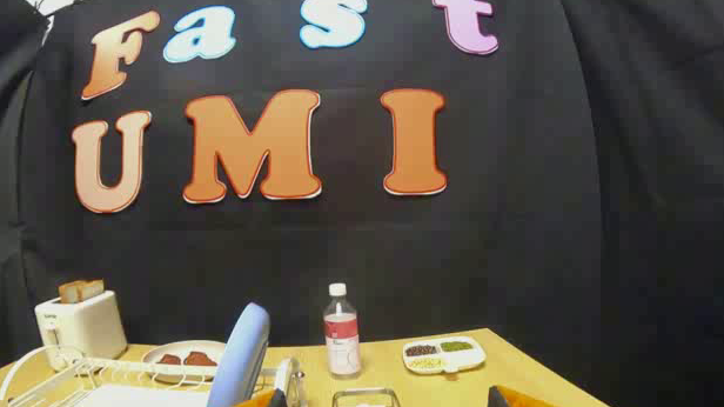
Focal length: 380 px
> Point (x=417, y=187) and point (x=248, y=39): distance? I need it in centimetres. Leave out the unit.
64.5
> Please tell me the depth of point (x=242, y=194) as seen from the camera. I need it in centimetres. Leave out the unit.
88.1
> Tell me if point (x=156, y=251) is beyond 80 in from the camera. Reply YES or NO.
NO
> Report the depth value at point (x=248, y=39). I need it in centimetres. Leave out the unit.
92.7
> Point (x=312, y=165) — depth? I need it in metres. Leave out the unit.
0.892
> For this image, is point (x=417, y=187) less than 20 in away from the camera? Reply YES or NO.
NO
